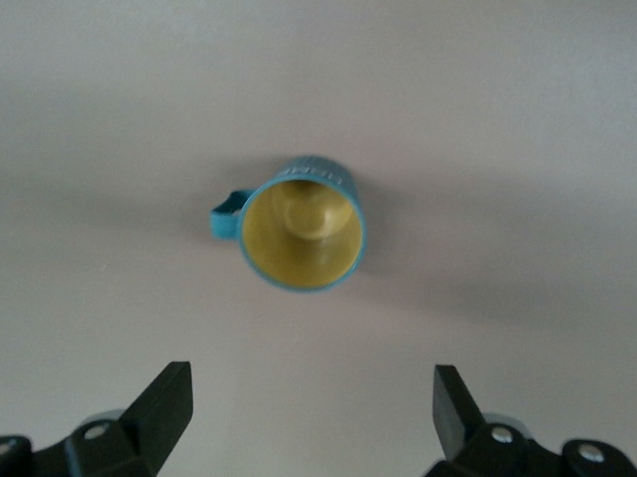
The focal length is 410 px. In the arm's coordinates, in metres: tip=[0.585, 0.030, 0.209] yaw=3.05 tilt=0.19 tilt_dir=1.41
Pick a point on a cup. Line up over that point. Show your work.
Cup: pixel (299, 229)
Going straight down, the gripper lands at: (331, 221)
Offset right in the picture ≈ -0.027 m
Offset up in the picture ≈ -0.008 m
Picture right, in the arm's axes = (cos(yaw), sin(yaw)) = (cos(3.05), sin(3.05)) = (-0.996, 0.091)
Picture up, in the arm's axes = (-sin(yaw), cos(yaw)) = (-0.091, -0.996)
Move = offset right · picture right + offset up · picture up = -0.027 · (-0.996, 0.091) + (-0.008) · (-0.091, -0.996) = (0.028, 0.006) m
Goal = tip + move = (0.585, 0.030) + (0.028, 0.006) = (0.613, 0.036) m
Distance to move = √(0.028² + 0.006²) = 0.029 m
Lined up already (within 0.02 m)? 0.029 ≥ 0.02, so no
